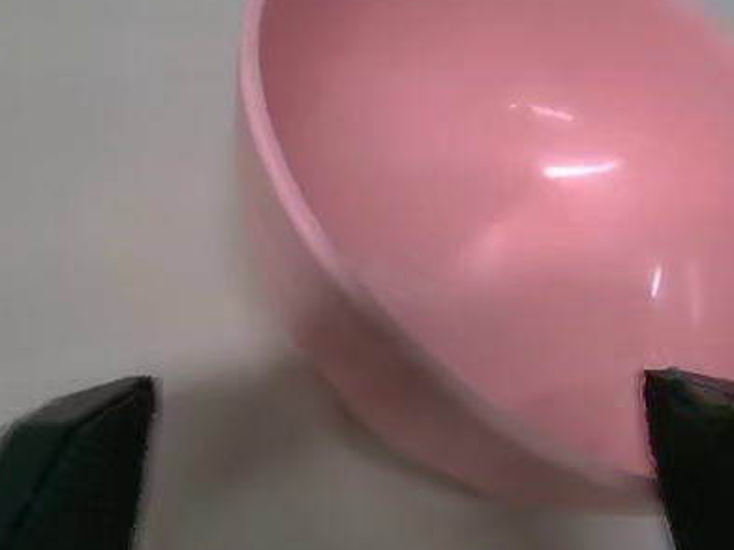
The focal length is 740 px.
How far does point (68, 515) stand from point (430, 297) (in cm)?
11.2

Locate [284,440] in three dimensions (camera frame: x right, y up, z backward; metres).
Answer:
(-0.017, -0.033, -0.145)

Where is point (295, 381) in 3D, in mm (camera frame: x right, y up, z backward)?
(-15, -23, -154)

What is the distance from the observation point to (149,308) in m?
0.15

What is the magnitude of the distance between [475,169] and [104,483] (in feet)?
0.46

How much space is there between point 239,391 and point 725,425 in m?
0.09

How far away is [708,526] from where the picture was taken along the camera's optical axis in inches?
3.23

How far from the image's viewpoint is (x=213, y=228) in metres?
0.17

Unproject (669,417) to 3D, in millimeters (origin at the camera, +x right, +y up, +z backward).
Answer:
(39, -18, -95)

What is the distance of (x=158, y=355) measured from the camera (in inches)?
5.70

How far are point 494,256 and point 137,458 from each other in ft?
0.39

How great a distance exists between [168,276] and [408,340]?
7.4cm

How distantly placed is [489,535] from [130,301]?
8.8cm

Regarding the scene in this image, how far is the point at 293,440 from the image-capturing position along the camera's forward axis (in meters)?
0.15

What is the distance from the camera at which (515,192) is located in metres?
0.20

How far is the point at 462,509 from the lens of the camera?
151mm

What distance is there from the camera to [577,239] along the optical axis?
19.9cm

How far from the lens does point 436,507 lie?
15.0 centimetres
